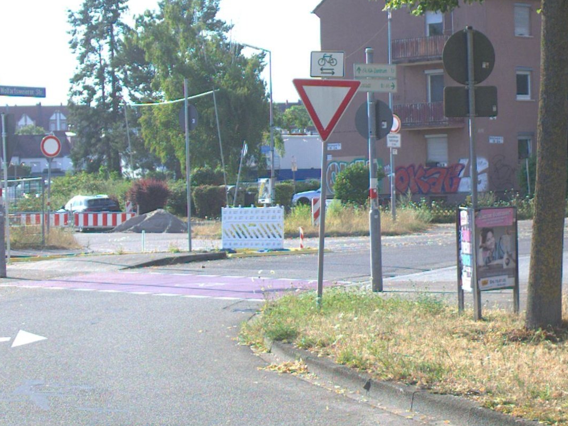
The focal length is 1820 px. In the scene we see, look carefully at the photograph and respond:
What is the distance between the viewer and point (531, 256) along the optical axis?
19666 millimetres

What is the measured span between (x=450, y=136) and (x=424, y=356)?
209 ft

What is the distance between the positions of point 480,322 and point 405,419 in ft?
23.7

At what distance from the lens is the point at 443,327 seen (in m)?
18.6

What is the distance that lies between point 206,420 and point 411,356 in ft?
10.8

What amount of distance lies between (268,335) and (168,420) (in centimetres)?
689

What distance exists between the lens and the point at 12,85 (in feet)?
109

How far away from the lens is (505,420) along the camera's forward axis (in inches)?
439

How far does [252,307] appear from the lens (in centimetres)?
2383

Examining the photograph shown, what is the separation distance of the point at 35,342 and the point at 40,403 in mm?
5865

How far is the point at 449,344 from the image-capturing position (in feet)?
53.5

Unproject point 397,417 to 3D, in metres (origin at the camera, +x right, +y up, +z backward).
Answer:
(0.76, -1.37, -12.26)

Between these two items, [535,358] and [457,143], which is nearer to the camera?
[535,358]

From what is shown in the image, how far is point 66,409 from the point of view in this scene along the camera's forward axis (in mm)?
12820

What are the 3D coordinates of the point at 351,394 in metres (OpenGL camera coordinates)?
(0.50, -1.35, -13.66)

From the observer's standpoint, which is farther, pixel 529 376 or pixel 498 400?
pixel 529 376

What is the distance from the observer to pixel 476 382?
1297cm

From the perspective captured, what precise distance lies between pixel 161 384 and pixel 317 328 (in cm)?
390

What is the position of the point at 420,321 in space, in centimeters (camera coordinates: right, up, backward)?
(147, -115, -1948)

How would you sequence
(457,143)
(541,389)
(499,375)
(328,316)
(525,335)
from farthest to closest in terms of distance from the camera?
(457,143)
(328,316)
(525,335)
(499,375)
(541,389)

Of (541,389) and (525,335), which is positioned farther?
(525,335)

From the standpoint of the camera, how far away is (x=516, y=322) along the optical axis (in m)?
19.1

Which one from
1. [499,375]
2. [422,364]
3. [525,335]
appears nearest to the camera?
[499,375]
